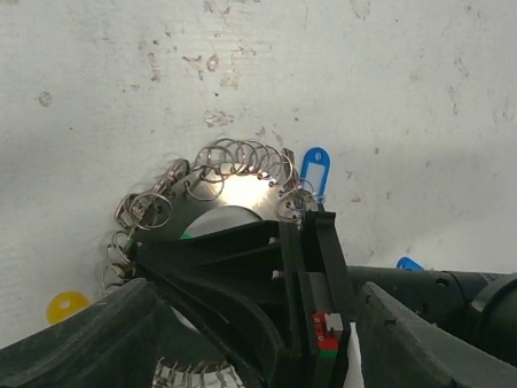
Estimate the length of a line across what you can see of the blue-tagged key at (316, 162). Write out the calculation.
True size ≈ 3.2 cm
Opposite edges: (311, 190), (319, 147)
Size in pixels = √((319 − 311)² + (190 − 147)²) = 44 px
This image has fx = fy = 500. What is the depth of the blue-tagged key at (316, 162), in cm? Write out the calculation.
Distance = focal length × true size ÷ size in pixels = 500 × 3.2 ÷ 44 = 36.4 cm
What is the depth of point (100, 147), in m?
0.260
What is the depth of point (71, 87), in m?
0.245
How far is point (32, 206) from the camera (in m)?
0.243
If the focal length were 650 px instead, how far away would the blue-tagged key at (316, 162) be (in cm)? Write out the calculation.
Distance = focal length × true size ÷ size in pixels = 650 × 3.2 ÷ 44 = 47.3 cm
